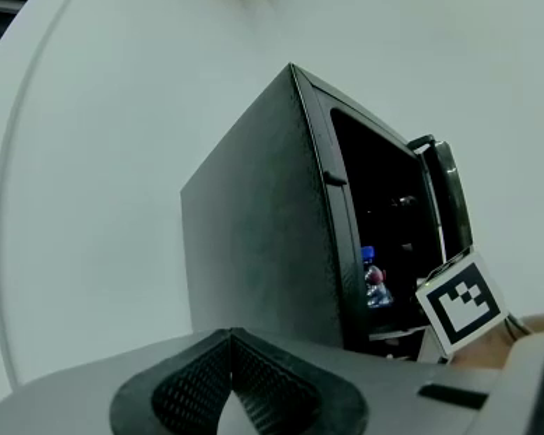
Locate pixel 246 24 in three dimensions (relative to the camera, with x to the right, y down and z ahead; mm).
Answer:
(-87, -1130, 981)

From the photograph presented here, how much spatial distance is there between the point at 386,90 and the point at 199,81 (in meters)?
0.710

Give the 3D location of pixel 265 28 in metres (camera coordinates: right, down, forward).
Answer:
(0.015, -1.094, 0.998)

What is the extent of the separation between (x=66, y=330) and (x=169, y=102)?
22.41 inches

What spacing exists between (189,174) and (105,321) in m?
0.373

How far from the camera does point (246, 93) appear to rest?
0.778m

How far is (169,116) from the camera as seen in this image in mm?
467

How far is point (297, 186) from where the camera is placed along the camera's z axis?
6.67 inches

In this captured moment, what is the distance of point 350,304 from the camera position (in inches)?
5.57

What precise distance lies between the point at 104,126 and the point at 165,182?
0.183m

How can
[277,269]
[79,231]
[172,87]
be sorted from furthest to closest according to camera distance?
[172,87] → [79,231] → [277,269]

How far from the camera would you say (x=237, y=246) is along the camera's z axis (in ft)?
0.748

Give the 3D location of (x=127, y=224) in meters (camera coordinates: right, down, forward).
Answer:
(-0.273, 0.013, 0.342)

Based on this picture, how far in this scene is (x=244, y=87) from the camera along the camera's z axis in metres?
0.774

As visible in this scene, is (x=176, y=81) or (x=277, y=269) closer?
(x=277, y=269)

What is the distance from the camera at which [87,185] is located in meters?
0.290

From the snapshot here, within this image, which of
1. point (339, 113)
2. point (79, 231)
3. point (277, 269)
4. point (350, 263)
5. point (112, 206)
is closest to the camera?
point (350, 263)

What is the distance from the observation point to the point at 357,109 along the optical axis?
0.777ft

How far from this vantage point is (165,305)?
1.209 feet

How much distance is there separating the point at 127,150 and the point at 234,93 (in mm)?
503

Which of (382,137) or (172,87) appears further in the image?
(172,87)

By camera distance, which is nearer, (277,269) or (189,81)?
(277,269)

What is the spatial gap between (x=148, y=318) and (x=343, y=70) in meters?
1.120
